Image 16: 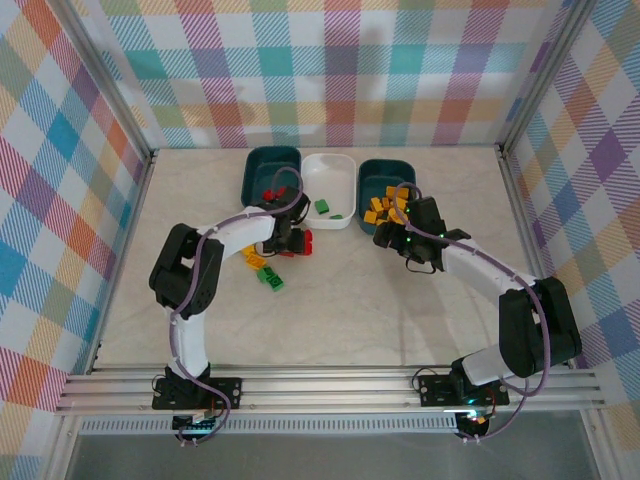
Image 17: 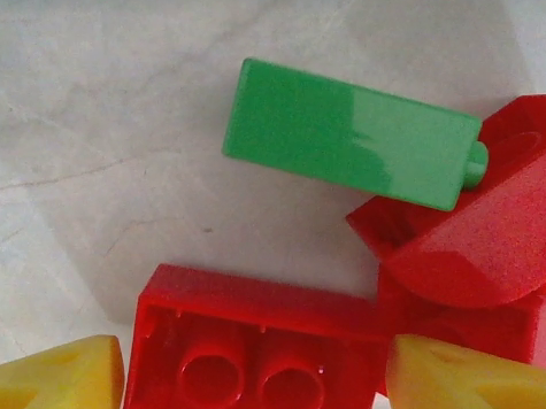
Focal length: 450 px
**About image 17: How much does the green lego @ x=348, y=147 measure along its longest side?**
Somewhere around 42mm.

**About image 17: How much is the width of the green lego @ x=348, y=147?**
Approximately 15mm.

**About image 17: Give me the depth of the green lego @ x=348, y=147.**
That's 69mm.

